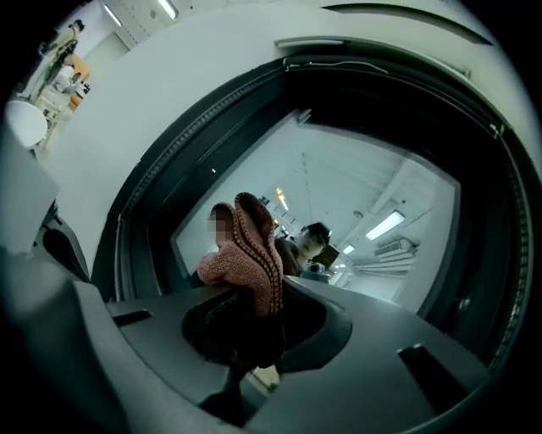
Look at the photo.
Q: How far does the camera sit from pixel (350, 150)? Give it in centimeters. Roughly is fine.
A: The camera is 152 cm from pixel (350, 150).
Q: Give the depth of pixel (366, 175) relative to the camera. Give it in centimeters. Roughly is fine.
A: About 159 cm.
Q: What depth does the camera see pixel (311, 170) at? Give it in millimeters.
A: Pixel (311, 170) sits about 2563 mm away.
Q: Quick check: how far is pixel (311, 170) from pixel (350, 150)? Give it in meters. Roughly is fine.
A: Somewhere around 1.08 m.
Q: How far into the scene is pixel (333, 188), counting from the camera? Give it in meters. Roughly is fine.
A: I'd say 2.44 m.
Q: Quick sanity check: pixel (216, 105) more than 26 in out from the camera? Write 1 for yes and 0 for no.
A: 0
